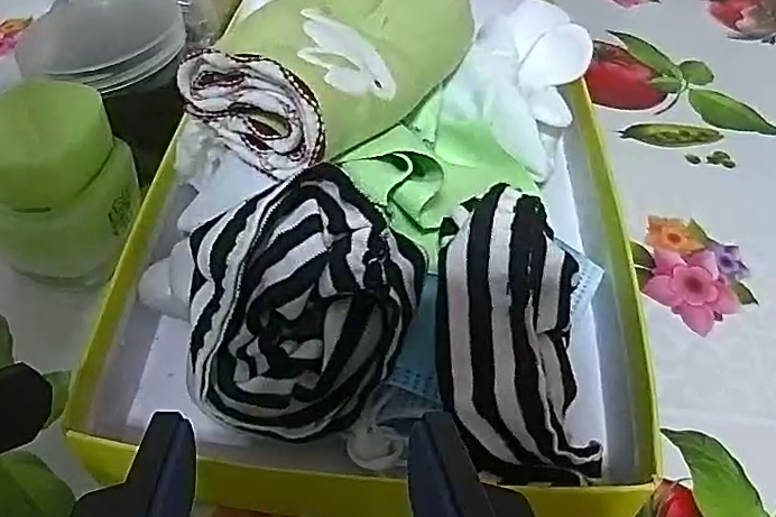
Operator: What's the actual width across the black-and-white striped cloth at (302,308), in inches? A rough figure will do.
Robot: 2 inches
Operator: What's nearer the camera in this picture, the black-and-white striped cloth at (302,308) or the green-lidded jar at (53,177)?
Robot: The black-and-white striped cloth
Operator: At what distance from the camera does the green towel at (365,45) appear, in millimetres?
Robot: 212 millimetres
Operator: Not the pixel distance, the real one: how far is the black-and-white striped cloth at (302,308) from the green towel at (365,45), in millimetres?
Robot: 92 millimetres
